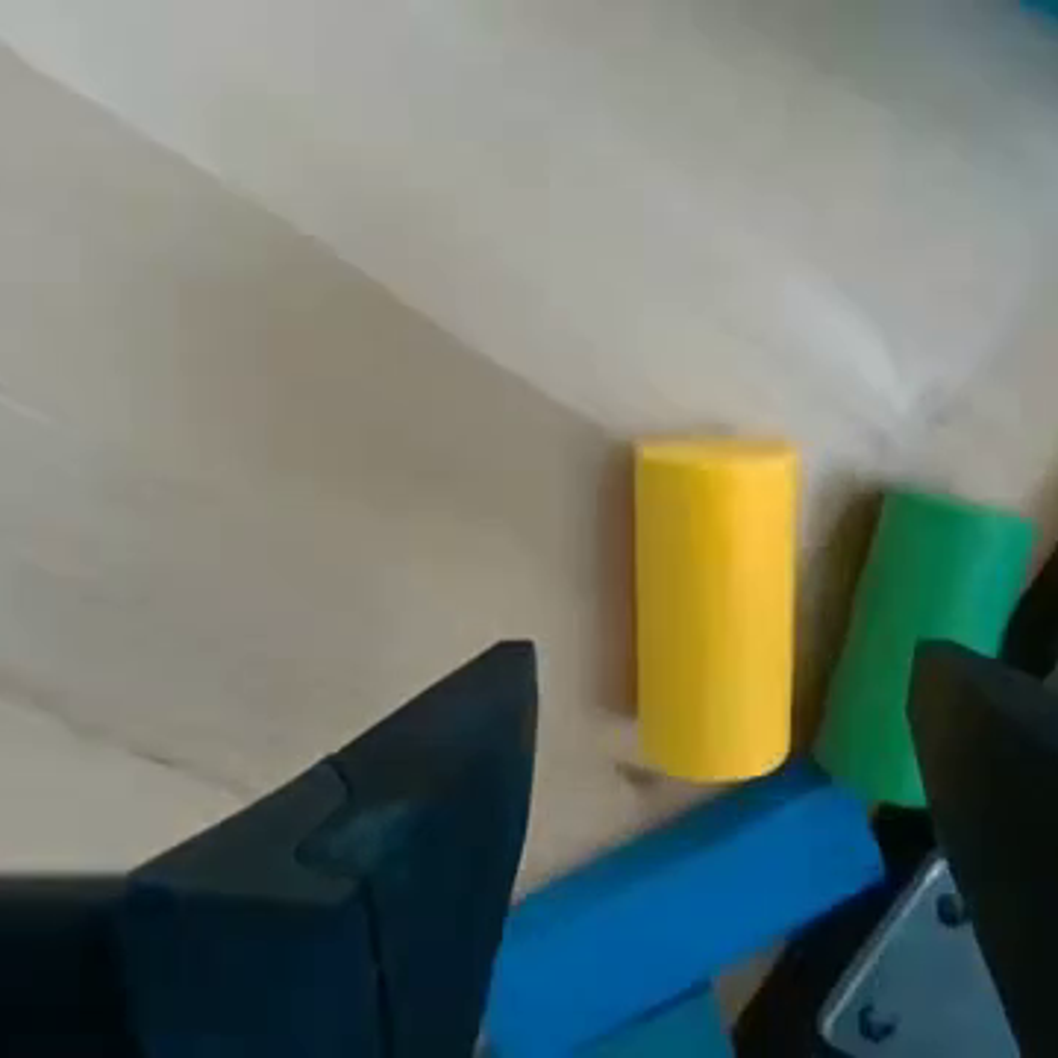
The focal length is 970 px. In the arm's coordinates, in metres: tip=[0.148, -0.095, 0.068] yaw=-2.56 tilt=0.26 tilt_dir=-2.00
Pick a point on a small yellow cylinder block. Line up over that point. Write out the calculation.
Small yellow cylinder block: at (715, 603)
Spot straight below the gripper: (596, 528)
Offset right in the picture ≈ 0.017 m
Offset up in the picture ≈ -0.009 m
Picture right, in the arm's axes = (cos(yaw), sin(yaw)) = (cos(-2.56), sin(-2.56)) = (-0.836, -0.549)
Picture up, in the arm's axes = (-sin(yaw), cos(yaw)) = (0.549, -0.836)
Move = offset right × picture right + offset up × picture up = 0.017 × (-0.836, -0.549) + (-0.009) × (0.549, -0.836) = (-0.019, -0.002) m
New position = tip + move = (0.148, -0.095) + (-0.019, -0.002) = (0.129, -0.097) m
Length of the move = √((-0.019)² + (-0.002)²) = 0.019 m
Lined up before the move (within 0.02 m)? 0.019 < 0.02, so yes
